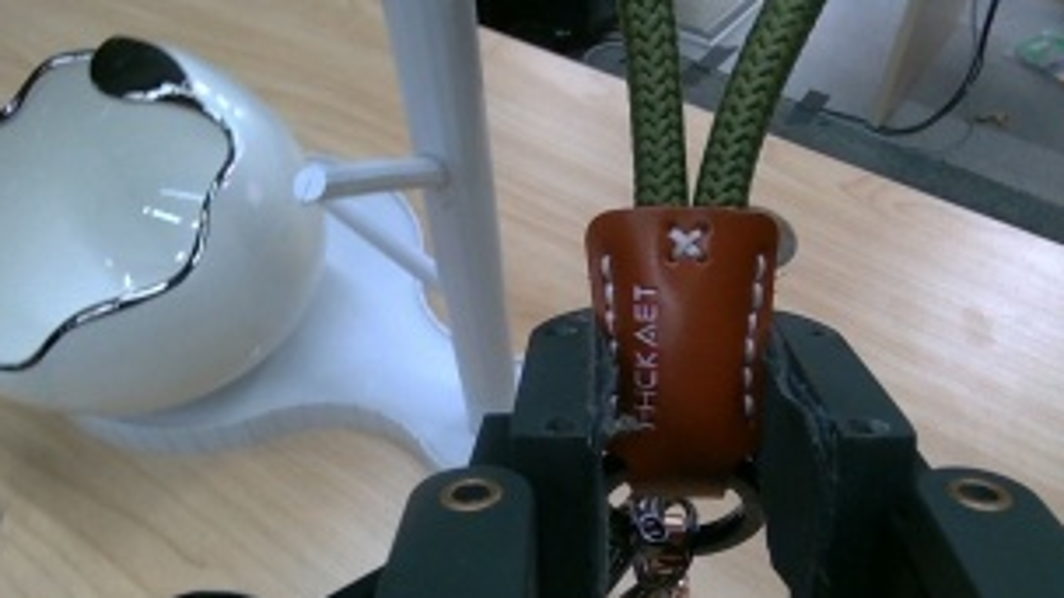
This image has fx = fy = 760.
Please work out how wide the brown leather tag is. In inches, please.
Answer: 0.7 inches
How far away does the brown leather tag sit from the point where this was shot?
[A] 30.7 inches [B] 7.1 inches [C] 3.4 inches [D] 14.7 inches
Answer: [C] 3.4 inches
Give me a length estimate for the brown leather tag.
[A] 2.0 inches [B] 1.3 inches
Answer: [B] 1.3 inches
